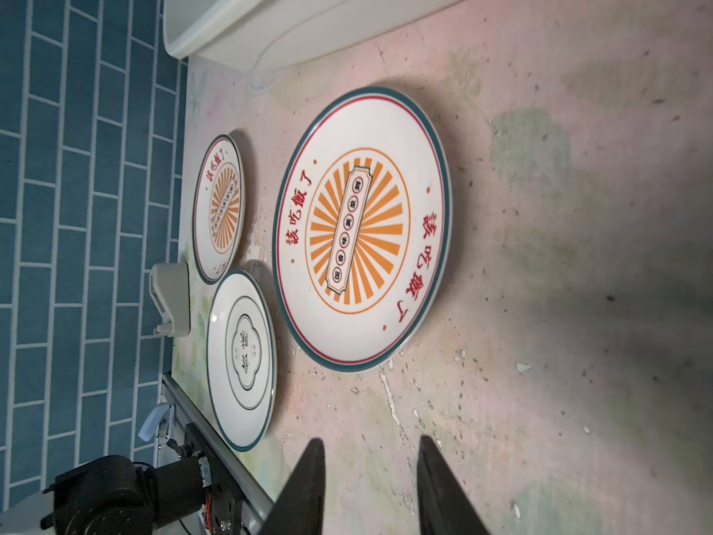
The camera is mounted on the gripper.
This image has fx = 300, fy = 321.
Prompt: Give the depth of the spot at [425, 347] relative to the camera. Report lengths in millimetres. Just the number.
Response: 179

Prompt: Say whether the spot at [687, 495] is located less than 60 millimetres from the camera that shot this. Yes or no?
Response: No.

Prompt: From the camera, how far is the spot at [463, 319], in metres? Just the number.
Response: 0.162

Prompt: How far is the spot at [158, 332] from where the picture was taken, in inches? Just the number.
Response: 19.8

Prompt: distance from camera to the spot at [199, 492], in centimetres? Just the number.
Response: 37.2

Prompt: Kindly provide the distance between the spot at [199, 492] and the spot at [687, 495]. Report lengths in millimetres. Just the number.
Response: 457

